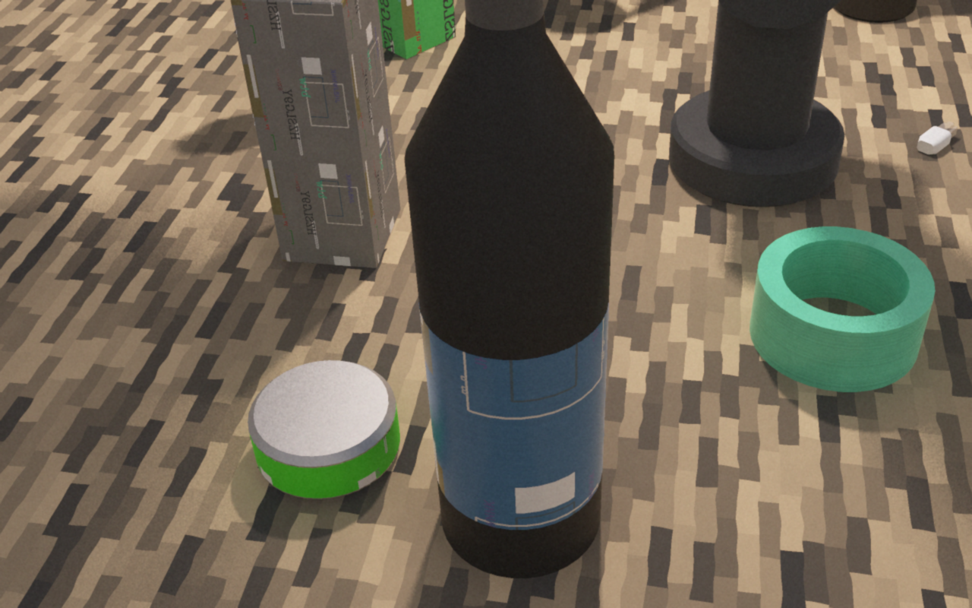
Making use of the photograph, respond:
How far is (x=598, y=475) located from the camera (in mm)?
567

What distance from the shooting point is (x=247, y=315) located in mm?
754

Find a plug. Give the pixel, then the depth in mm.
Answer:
[936,138], 865 mm

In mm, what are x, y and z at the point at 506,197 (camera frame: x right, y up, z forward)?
(8, 41, 430)

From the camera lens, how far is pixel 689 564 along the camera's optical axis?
0.58 metres

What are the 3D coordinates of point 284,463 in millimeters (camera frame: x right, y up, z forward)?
(-110, -87, 607)

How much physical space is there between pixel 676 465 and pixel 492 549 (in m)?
0.13

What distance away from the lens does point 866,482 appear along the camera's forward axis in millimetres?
620

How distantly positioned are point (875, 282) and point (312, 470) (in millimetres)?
379

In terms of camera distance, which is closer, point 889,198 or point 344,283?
point 344,283

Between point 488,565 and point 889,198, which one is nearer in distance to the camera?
point 488,565

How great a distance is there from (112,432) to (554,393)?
31.4cm

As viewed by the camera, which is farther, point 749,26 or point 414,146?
point 749,26

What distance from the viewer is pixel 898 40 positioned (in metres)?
1.02

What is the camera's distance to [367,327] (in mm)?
739

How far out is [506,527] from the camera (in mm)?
554

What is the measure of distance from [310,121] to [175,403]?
198 millimetres

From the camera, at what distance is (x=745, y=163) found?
31.87 inches
